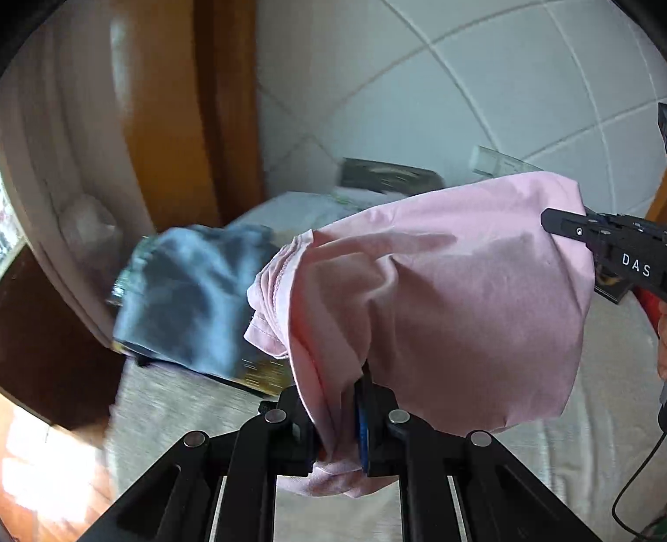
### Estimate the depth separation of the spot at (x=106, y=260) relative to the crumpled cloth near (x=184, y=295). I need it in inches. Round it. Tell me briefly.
25 inches.

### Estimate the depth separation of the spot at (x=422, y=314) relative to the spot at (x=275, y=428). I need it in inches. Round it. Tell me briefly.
3 inches.

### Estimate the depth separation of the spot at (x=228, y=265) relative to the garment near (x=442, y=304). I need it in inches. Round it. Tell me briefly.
8 inches.

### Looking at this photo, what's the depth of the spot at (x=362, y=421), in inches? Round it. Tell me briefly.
Roughly 3 inches from the viewpoint.

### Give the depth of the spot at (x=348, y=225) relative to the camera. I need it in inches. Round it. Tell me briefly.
Depth: 7 inches.

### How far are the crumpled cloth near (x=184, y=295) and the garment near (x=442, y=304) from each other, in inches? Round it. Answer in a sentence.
It's about 12 inches.

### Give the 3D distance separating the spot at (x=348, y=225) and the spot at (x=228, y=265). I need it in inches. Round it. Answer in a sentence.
I'd say 9 inches.

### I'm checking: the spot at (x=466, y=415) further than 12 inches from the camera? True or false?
False

